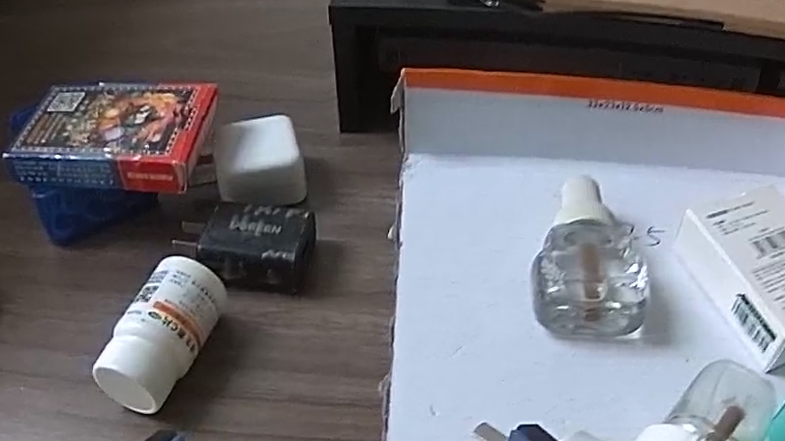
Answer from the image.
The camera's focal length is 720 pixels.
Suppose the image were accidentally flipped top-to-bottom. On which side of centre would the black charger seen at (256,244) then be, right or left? Left
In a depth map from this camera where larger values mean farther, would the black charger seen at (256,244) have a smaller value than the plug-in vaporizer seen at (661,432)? No
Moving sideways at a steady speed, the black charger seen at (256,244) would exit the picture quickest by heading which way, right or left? Left
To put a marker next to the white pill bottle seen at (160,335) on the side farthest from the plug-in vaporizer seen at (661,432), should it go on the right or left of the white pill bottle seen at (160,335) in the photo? Left
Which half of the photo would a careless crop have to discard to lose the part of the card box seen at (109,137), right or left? Left
